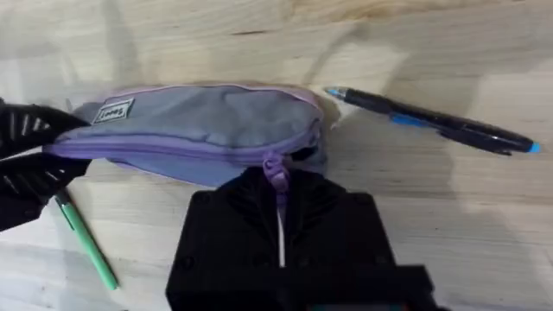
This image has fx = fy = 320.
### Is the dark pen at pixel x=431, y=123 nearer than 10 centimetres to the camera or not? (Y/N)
N

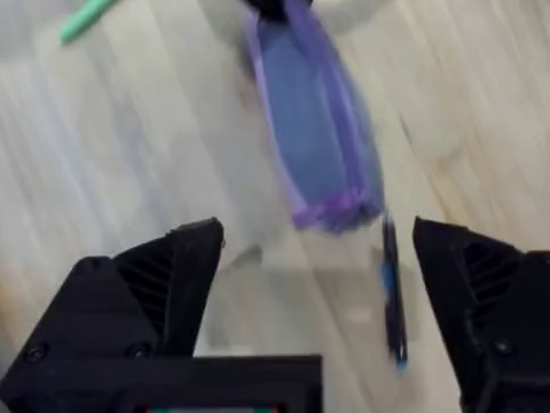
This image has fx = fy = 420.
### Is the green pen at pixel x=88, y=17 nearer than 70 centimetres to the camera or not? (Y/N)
Y

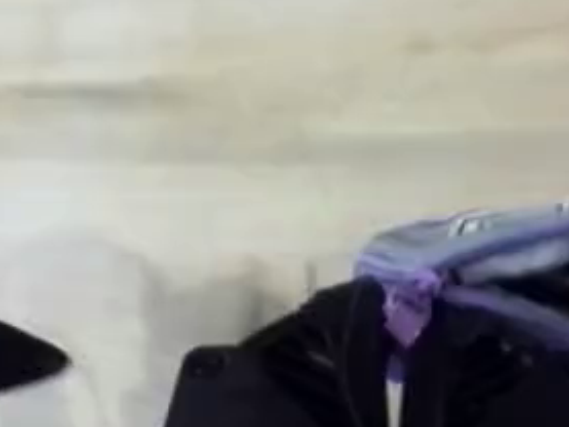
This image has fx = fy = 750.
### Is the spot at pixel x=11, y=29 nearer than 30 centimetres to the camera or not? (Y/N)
N

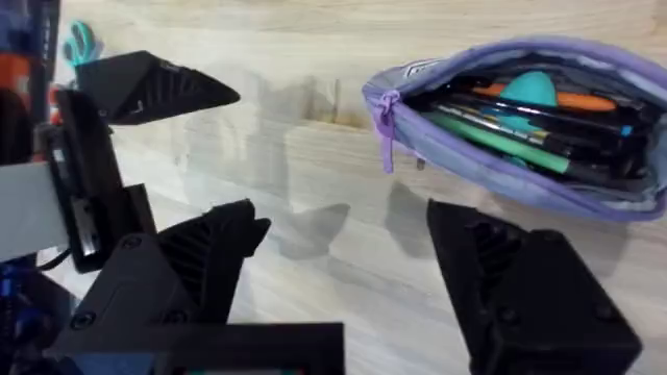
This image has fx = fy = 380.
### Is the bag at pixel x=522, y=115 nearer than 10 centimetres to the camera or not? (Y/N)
N

